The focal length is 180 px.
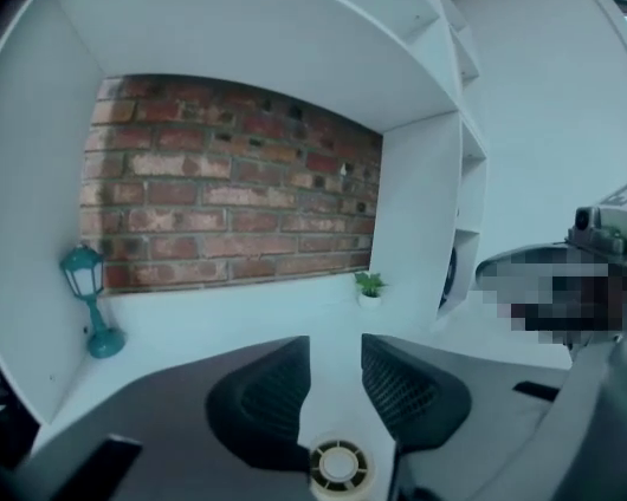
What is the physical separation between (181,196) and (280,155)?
10.37 inches

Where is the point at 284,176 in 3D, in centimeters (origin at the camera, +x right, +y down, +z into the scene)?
(-8.0, -19.7, 46.2)

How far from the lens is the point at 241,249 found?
17.87 inches

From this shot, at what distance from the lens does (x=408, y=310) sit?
0.416 metres

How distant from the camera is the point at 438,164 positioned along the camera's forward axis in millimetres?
331

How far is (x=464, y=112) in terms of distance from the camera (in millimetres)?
268

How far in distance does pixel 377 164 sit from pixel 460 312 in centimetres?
59.1

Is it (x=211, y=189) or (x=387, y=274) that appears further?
(x=387, y=274)

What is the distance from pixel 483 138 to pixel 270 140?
63.7 centimetres

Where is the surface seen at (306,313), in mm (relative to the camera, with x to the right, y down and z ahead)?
(-19, 164, 452)

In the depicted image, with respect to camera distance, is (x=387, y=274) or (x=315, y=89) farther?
(x=387, y=274)

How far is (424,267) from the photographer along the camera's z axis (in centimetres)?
38.1

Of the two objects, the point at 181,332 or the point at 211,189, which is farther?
the point at 211,189

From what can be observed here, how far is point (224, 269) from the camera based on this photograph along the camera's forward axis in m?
0.442

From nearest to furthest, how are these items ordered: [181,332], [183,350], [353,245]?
[183,350], [181,332], [353,245]

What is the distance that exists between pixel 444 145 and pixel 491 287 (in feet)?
1.234

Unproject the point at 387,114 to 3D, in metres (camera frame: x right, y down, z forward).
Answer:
(0.177, -0.348, 0.362)

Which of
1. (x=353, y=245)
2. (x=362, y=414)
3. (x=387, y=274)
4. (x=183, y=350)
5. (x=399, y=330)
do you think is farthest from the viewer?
(x=353, y=245)

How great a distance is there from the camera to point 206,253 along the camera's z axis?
1.362 ft

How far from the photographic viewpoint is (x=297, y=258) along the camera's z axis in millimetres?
531

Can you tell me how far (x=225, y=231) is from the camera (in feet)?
1.398

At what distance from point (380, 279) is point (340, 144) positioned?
0.438 metres

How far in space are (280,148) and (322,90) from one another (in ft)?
0.586
